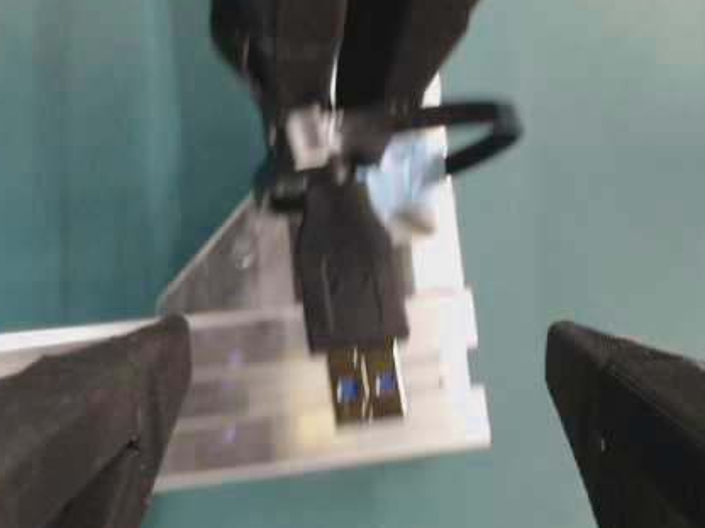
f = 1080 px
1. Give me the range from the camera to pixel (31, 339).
That's 19.6 cm.
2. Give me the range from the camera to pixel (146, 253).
That's 23.0 cm.
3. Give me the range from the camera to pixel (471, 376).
That's 23.9 cm.
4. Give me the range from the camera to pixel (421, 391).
That's 20.7 cm.
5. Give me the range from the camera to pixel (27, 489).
That's 9.8 cm.
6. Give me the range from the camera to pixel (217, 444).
That's 19.8 cm.
